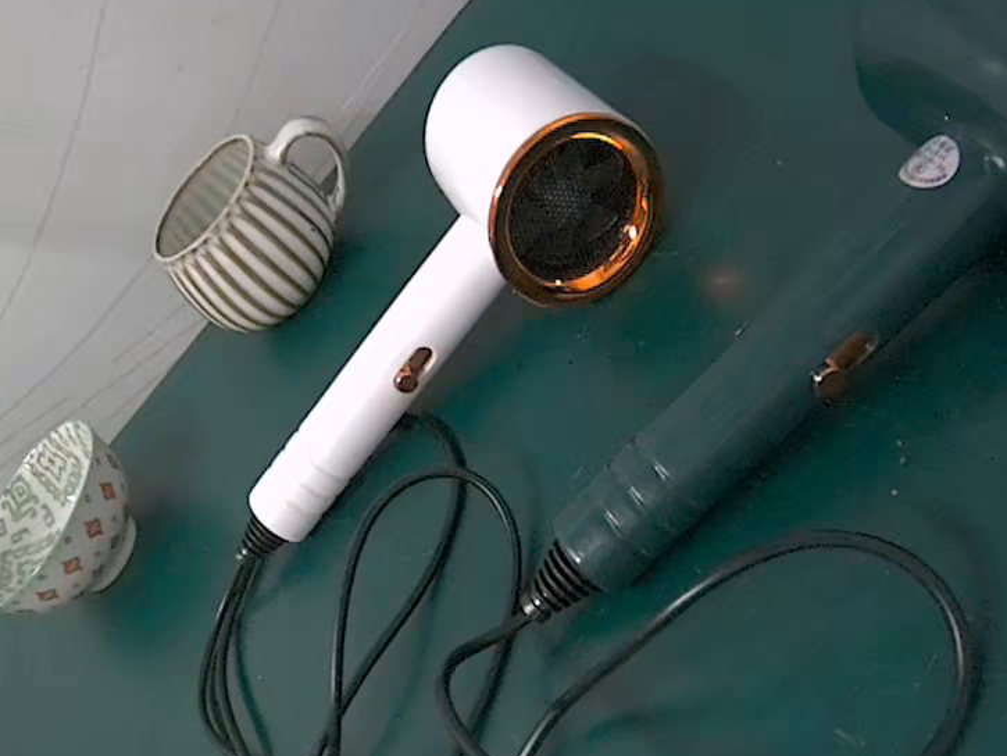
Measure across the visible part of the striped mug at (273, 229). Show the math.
True span ~ 10.5 cm
Opposite edges: (204, 160), (321, 277)
Apparent span = sqrt((321 - 204)**2 + (277 - 160)**2) = 165 px
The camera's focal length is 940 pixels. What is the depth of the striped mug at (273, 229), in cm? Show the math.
Depth = focal length * true span / apparent span = 940 * 10.5 / 165 = 59.8 cm
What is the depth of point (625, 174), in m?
0.393
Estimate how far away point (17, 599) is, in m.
0.536
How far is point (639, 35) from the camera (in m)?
0.493
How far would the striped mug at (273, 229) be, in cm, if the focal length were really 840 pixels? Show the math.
Depth = focal length * true span / apparent span = 840 * 10.5 / 165 = 53.5 cm
